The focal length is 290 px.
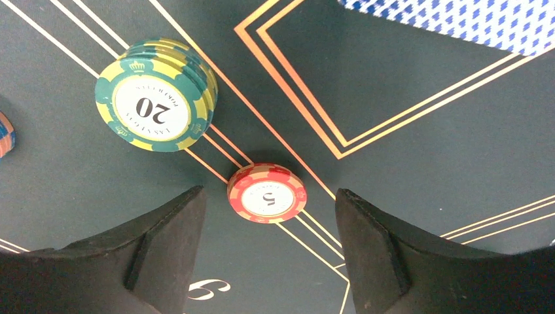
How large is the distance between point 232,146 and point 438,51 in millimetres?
95

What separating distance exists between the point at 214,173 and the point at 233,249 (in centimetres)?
7.2

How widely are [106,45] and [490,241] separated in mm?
252

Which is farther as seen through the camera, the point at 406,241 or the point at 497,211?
the point at 497,211

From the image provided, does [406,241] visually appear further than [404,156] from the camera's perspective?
No

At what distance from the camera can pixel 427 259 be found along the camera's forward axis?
2.40 inches

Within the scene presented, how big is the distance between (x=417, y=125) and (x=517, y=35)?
0.057 meters

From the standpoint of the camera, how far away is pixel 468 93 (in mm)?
121

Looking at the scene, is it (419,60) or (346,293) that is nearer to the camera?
(419,60)

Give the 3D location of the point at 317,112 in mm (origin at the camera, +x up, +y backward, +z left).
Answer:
(20, -125, -18)

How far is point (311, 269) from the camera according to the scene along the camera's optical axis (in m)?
0.214

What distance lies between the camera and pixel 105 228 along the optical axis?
6.97 inches

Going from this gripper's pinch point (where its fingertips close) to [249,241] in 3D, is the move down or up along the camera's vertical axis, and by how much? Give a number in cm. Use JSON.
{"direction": "down", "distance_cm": 3.8}

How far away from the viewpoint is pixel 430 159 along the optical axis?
0.145m

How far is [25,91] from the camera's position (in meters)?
0.116

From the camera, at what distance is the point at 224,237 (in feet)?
0.609

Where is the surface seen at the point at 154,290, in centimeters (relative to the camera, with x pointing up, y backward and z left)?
(-4.1, -8.7, 3.7)

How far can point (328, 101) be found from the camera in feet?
0.400

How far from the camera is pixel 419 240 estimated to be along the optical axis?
3.06 inches

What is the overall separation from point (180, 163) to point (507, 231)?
0.213 m

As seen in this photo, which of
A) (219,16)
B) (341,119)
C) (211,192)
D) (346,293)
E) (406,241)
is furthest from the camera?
(346,293)

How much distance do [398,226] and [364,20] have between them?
0.072 m

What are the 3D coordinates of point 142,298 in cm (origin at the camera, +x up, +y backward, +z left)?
(-4.0, -7.9, 3.7)

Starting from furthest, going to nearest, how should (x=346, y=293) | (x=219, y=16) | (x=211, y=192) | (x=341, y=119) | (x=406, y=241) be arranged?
1. (x=346, y=293)
2. (x=211, y=192)
3. (x=341, y=119)
4. (x=219, y=16)
5. (x=406, y=241)

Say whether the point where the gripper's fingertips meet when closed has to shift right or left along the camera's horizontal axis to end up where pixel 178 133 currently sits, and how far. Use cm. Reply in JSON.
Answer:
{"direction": "left", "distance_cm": 3.5}

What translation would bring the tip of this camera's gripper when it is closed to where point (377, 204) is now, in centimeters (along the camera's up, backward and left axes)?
(-1.0, -1.7, -6.3)

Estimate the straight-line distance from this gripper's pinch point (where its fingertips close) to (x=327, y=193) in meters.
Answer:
0.034
